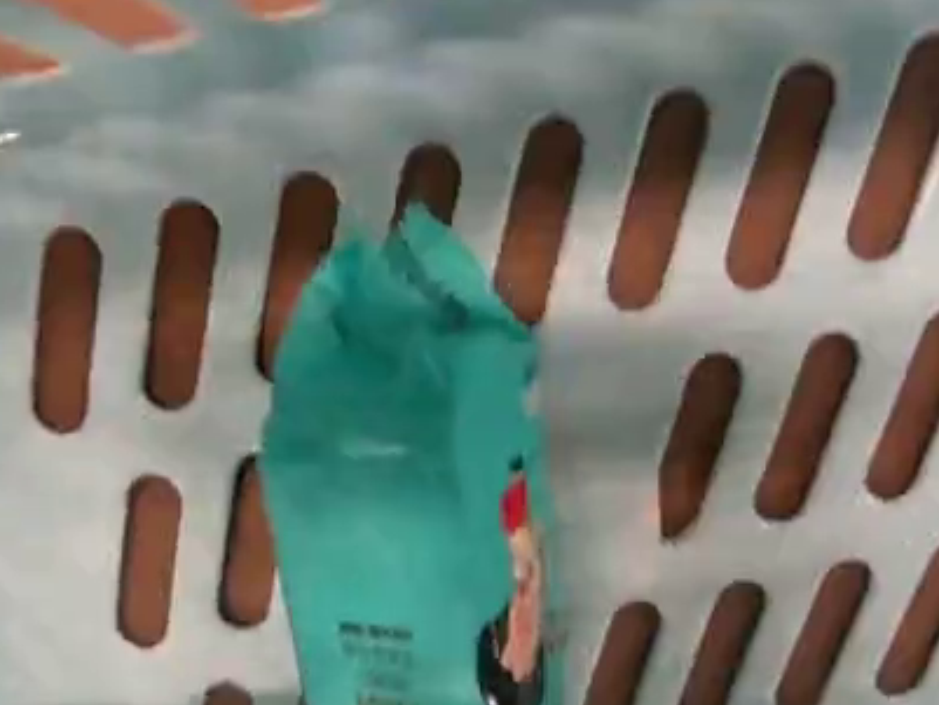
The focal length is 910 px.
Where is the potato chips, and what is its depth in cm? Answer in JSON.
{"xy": [415, 589], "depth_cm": 13.4}
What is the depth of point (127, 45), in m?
0.134
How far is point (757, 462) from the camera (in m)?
0.173
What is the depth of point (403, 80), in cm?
14.9
